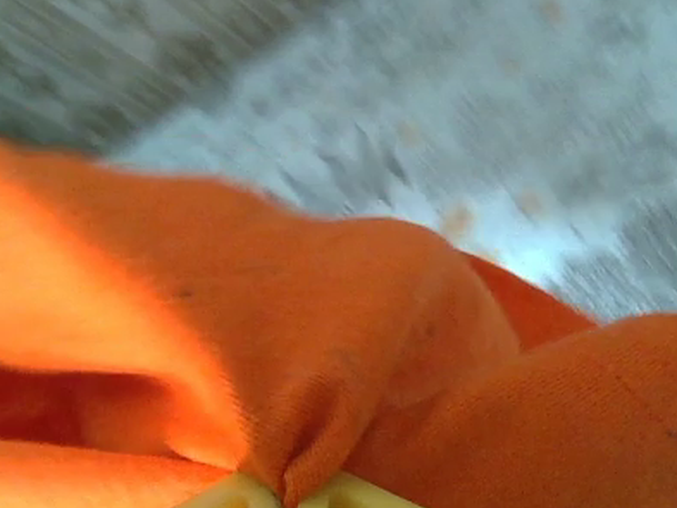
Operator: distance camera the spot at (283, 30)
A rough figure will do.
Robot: About 0.61 m
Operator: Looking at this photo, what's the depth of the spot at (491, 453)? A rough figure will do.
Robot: About 0.11 m
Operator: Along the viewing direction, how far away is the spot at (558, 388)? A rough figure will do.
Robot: About 0.11 m
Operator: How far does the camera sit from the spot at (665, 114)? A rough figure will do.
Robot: About 0.36 m
